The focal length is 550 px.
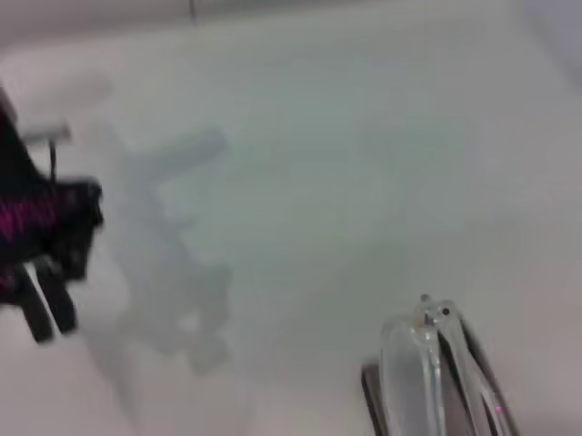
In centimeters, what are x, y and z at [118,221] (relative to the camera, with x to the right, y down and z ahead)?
(-15.6, 0.1, 48.4)

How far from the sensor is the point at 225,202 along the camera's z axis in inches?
19.52

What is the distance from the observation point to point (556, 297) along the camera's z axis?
0.423 m

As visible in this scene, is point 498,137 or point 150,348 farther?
point 498,137

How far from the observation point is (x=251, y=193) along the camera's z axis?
0.503 meters

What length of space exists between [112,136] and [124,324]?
22.5cm

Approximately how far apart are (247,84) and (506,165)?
285mm

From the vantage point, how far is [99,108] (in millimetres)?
587

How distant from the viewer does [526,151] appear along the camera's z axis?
53.3cm

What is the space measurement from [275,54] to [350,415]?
1.418 feet

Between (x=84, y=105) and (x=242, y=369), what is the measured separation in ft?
1.176

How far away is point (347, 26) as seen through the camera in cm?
67.3

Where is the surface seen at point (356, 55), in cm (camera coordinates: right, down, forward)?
(6.8, -19.0, 64.1)

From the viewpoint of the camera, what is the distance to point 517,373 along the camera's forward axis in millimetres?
382

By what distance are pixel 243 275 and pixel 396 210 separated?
14.8cm

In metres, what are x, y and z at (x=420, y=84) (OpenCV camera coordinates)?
(0.135, -0.148, 0.605)

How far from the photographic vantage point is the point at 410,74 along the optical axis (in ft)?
2.022

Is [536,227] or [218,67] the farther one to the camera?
[218,67]

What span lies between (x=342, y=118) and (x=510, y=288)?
0.799ft

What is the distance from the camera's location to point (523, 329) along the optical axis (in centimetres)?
40.4
